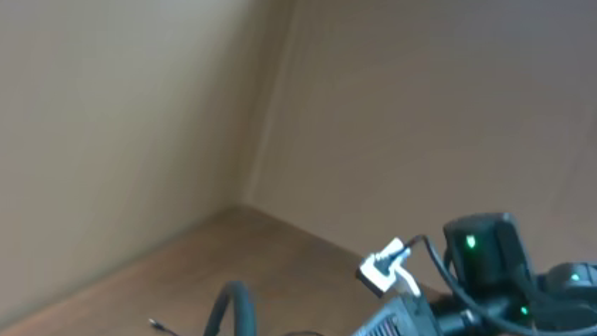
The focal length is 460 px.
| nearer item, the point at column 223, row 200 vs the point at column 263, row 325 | the point at column 263, row 325 |
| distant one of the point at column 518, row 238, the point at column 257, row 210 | the point at column 257, row 210 |
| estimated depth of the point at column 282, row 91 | 1087 mm |
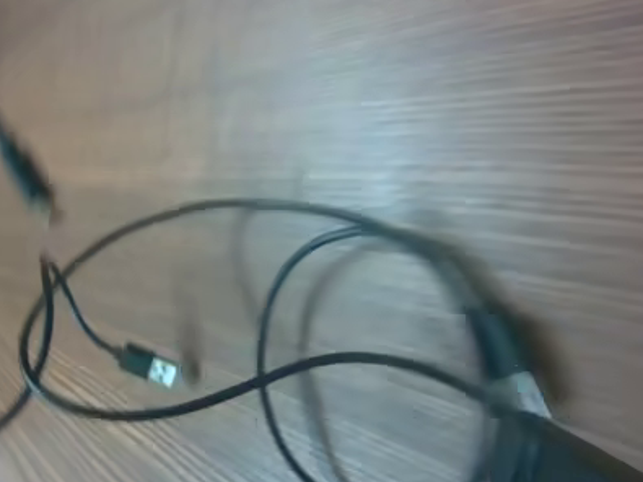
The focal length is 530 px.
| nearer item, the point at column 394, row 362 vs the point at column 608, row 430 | the point at column 608, row 430 |
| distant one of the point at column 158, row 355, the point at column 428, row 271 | the point at column 158, row 355 |
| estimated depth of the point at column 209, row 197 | 257 mm |
